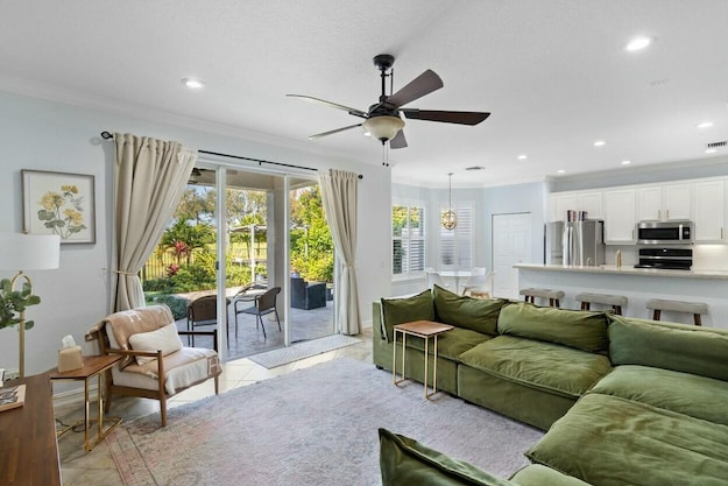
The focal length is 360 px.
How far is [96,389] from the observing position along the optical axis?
3.38m

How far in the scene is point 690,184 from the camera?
5929 millimetres

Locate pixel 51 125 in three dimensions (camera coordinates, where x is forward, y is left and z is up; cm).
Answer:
(320, 275, 104)

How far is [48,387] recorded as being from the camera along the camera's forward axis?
2.09 meters

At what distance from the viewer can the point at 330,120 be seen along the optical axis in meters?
4.06

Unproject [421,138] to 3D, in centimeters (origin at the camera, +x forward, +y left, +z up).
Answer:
(480, -75, 138)

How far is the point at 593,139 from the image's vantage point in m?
4.78

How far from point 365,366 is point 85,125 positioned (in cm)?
370

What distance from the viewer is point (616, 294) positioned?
15.3 feet

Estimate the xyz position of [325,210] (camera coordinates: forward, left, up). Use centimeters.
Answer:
(528, 56, 47)

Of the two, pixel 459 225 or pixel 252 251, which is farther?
pixel 459 225

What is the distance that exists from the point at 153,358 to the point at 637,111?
17.1ft

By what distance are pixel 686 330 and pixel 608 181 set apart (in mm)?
5243

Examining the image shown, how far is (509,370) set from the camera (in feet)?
9.33

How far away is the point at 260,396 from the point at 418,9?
3298 millimetres

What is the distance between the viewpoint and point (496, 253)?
832cm

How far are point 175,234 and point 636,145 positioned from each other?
6.13 meters

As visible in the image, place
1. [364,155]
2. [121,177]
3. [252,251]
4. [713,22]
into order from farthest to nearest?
[364,155], [252,251], [121,177], [713,22]

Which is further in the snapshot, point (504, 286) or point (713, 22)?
point (504, 286)

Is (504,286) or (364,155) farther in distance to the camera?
(504,286)

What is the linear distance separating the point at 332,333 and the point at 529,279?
3.09m

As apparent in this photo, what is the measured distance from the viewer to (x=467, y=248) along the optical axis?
858 centimetres

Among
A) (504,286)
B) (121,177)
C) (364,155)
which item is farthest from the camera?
(504,286)
